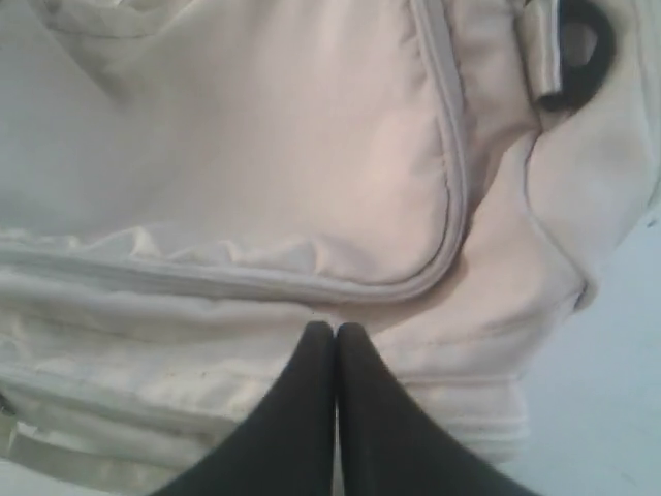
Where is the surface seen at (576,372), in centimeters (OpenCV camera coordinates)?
(13.7, 8.0, 28.4)

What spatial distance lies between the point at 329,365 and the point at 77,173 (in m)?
0.29

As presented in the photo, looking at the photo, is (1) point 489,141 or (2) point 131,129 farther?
(2) point 131,129

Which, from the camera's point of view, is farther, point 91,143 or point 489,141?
point 91,143

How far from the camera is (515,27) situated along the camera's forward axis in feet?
0.75

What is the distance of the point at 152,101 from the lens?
35.6 centimetres

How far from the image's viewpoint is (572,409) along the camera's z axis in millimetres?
276

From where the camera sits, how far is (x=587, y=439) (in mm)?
267

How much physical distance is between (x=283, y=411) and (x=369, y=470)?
20 mm

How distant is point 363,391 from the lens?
0.282ft

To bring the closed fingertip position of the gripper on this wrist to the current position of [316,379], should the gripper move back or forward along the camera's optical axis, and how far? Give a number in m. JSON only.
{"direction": "back", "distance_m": 0.031}

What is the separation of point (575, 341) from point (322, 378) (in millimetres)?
249

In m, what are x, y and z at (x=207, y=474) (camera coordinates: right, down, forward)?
(-0.015, 0.030, 0.062)

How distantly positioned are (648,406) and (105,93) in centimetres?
38.0

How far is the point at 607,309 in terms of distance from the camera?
0.29 metres

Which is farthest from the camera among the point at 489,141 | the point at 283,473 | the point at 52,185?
the point at 52,185

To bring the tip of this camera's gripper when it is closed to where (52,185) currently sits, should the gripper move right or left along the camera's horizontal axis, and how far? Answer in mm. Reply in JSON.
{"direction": "left", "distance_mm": 174}

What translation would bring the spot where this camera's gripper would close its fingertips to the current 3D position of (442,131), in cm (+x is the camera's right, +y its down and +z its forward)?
(5.0, -7.8, 11.3)

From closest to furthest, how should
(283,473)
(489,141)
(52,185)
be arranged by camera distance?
(283,473), (489,141), (52,185)

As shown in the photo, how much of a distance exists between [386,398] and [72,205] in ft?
0.97

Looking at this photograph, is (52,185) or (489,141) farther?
(52,185)

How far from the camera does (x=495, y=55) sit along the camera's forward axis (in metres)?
0.23

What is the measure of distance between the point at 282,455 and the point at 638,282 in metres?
0.29

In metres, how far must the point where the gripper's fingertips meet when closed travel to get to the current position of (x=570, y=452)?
0.21

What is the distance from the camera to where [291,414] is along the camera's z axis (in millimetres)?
79

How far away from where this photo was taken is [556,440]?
10.66 inches

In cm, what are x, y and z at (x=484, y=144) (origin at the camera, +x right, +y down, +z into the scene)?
(7.1, -3.8, 23.2)
